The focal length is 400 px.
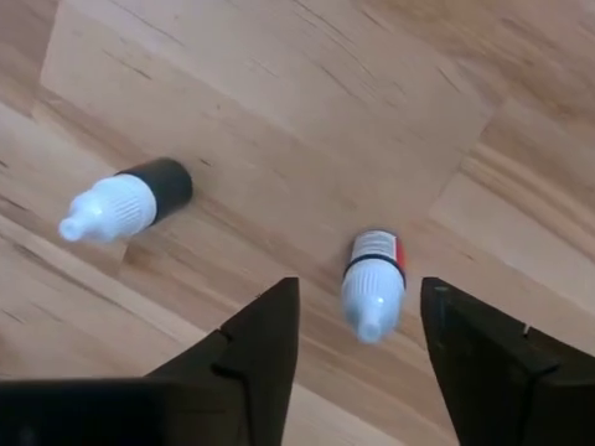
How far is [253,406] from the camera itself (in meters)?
0.063

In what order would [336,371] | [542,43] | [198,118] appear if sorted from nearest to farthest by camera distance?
1. [542,43]
2. [198,118]
3. [336,371]

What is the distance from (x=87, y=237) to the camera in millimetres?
107

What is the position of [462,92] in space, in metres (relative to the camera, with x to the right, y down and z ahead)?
(0.049, -0.038, 0.115)

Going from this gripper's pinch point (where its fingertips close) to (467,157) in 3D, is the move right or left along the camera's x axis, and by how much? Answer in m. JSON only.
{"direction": "right", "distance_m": 0.034}

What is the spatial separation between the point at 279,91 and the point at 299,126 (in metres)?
0.013

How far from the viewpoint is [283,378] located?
8.4cm

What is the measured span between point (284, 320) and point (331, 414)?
0.332 ft

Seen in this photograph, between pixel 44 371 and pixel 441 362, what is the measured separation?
0.184 m

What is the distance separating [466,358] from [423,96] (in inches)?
3.02

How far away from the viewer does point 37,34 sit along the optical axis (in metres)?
0.139

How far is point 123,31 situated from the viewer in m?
0.132

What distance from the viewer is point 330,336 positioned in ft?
0.497

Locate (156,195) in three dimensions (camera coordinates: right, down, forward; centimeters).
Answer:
(-4.1, -0.8, 12.2)

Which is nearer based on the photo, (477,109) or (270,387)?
(270,387)

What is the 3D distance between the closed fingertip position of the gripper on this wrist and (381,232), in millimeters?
31

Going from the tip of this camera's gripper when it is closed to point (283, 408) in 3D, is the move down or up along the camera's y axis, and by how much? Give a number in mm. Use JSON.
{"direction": "down", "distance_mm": 21}

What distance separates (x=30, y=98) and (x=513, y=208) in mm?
169

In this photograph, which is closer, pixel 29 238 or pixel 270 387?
pixel 270 387

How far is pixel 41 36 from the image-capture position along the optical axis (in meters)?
0.139

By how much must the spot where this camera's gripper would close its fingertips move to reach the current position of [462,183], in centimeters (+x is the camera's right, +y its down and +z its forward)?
(3.4, -3.1, 1.5)

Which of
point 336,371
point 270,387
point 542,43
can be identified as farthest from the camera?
point 336,371

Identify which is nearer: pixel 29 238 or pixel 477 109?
pixel 477 109

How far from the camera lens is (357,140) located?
12.6 centimetres

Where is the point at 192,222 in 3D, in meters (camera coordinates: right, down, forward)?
(-0.038, 0.000, 0.149)

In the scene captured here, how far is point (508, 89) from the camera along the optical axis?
112 mm

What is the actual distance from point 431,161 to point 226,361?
9.0cm
